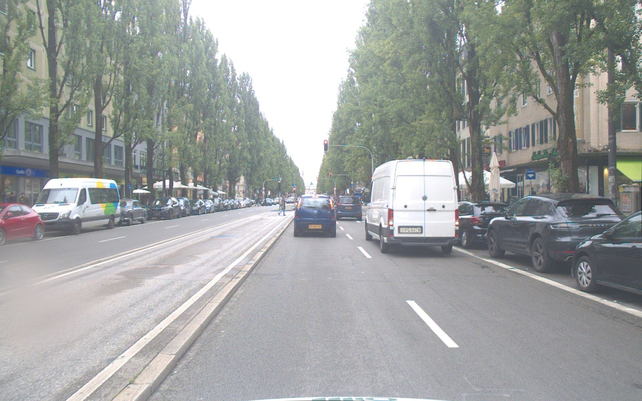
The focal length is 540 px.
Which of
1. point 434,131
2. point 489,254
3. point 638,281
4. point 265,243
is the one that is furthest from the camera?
point 434,131

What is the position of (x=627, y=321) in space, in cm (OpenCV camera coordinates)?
(385, 152, 690)

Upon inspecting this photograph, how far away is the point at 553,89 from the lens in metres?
21.5

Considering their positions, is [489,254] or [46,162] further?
[46,162]

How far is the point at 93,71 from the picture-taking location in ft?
115

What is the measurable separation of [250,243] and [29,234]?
9.85 metres

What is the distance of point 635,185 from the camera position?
90.0 feet

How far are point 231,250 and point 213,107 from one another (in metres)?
65.3

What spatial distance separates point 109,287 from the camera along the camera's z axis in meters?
8.62

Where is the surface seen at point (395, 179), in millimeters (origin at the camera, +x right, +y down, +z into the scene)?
(1835, -455, 14361)

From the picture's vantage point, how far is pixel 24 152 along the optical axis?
37.8 meters

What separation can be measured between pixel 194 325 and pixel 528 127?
130 ft

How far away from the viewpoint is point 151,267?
11.0 metres

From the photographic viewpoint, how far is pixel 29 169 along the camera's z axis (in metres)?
41.8

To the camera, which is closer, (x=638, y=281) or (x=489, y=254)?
(x=638, y=281)

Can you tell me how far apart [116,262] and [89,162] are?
40.7m

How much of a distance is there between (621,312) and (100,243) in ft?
57.1

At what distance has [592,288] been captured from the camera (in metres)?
9.01

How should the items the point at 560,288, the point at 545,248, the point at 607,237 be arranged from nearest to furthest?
the point at 607,237 → the point at 560,288 → the point at 545,248

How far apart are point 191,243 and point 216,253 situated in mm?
3079

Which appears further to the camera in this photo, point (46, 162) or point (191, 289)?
point (46, 162)

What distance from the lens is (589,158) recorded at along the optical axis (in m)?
31.6

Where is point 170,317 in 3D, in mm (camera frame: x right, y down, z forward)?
(-1865, 1368, 6453)
